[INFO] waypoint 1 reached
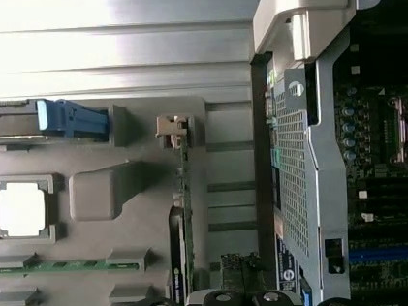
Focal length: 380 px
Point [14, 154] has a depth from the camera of 37 cm.
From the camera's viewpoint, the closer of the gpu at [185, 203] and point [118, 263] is the gpu at [185, 203].
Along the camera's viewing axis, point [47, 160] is 37 cm out.
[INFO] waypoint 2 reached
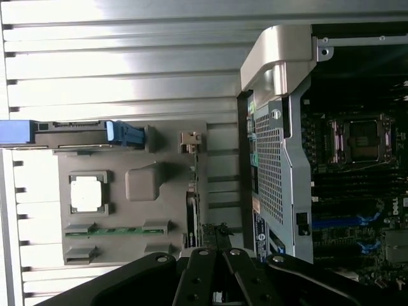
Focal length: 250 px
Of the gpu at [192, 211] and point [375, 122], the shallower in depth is the gpu at [192, 211].
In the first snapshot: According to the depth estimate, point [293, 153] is 27 cm from the camera.
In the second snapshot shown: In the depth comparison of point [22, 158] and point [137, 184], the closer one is point [137, 184].
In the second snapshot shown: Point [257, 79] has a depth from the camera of 27 cm.
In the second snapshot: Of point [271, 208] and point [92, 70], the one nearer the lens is point [271, 208].
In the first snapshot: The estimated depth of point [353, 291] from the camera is 36 cm.
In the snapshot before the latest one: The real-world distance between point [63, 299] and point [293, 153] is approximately 27 cm.
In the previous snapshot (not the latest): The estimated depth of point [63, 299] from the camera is 38 cm.
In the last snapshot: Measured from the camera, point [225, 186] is 38 cm away.
